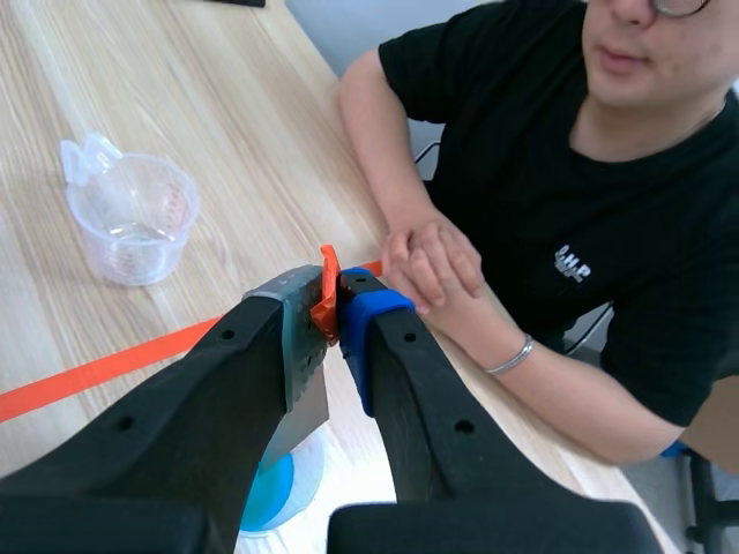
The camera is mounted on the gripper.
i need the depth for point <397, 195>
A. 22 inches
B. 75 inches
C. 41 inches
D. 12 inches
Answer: A
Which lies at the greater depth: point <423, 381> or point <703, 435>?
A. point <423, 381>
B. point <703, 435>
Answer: B
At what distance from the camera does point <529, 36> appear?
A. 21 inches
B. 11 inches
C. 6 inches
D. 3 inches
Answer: A
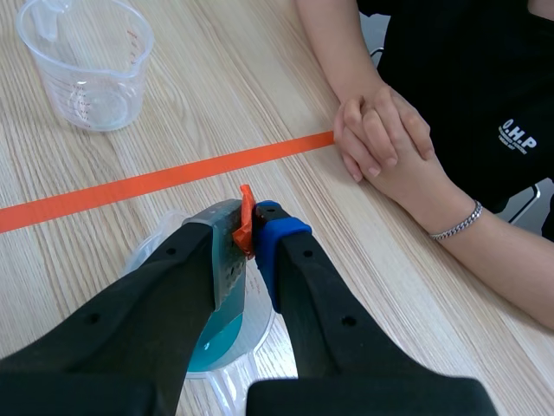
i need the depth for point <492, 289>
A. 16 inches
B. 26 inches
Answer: A
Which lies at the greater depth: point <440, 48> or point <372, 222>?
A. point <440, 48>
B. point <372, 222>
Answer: A
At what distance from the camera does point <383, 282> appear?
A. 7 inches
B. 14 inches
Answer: B
